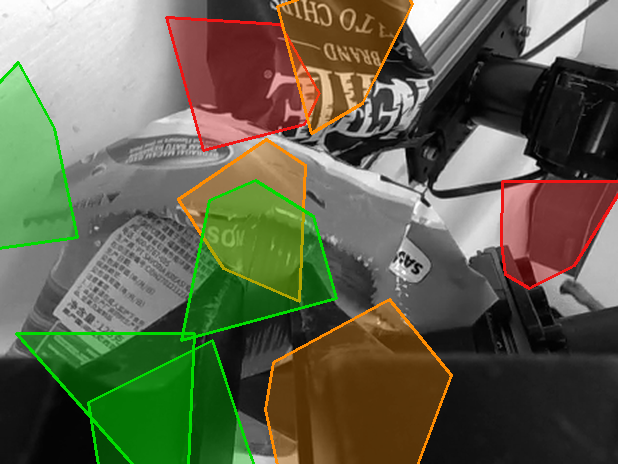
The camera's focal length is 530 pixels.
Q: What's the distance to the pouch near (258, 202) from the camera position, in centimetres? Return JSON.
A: {"answer_cm": 12.2}
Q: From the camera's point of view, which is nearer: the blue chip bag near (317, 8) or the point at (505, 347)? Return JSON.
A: {"answer": "point at (505, 347)"}
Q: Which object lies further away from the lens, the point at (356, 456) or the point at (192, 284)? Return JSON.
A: {"answer": "point at (192, 284)"}
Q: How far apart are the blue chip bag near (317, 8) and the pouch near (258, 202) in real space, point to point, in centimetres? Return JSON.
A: {"answer_cm": 13.9}
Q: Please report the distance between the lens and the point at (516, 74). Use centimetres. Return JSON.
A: {"answer_cm": 43.7}
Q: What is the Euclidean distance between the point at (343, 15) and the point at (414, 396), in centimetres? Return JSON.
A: {"answer_cm": 23.2}
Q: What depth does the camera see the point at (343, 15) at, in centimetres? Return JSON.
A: {"answer_cm": 23.8}
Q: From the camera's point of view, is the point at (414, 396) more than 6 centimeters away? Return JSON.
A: {"answer": false}
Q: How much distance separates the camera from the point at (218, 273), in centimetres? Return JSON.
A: {"answer_cm": 12.9}
